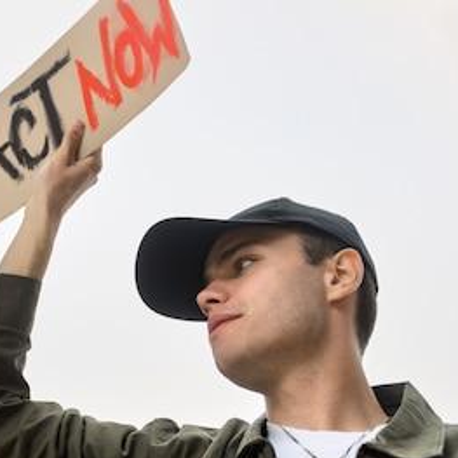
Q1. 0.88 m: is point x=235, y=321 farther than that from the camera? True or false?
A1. true

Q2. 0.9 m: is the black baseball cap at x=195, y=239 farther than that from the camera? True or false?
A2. true

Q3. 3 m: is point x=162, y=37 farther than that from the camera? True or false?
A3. false

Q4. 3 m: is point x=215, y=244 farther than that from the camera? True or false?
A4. false

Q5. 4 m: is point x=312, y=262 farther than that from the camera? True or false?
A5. false

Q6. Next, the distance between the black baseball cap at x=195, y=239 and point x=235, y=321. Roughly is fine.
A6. around 15 cm

